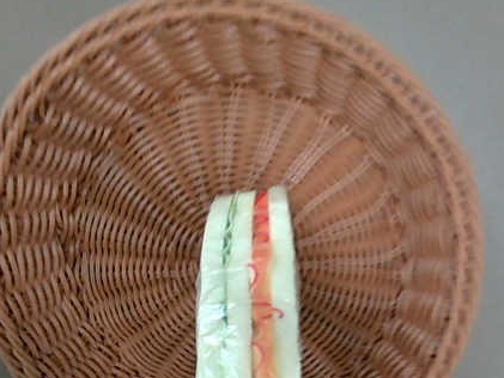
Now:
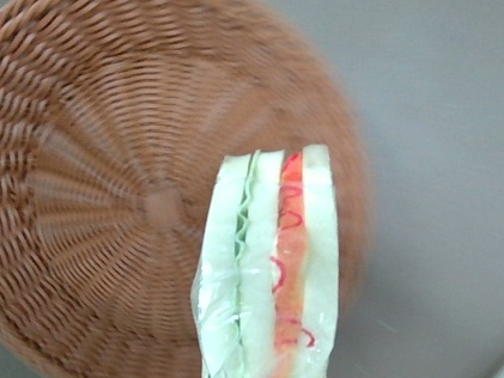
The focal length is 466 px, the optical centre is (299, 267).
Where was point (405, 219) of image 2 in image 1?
[497, 299]
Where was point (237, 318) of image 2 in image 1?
moved
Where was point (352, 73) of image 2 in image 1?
[462, 135]
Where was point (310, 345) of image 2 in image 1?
moved
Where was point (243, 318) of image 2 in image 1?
moved
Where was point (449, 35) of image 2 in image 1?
out of view
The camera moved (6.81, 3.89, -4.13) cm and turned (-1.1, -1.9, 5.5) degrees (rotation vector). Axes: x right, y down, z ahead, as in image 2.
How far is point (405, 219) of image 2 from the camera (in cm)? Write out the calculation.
Match in image 1: (497, 299)
Lens distortion: small
With the camera's turn undone = (497, 299) rotated by (1.1, 1.9, -5.5) degrees = (517, 270)
Disparity in x = 517 - 405 = 112 px
Pixels from centre = 517 - 299 = 218 px
Depth = (focal length * move right - pixels from centre * move ahead) / disparity = (466 * 6.81 - 218 * (-4.13)) / 112 = (3173.46 - (-900.34)) / 112 = 4073.8 / 112 = 36.4 cm
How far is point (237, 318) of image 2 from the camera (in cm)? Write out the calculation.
Match in image 1: it moved, so can't triangulate
Depth: about 14.7 cm
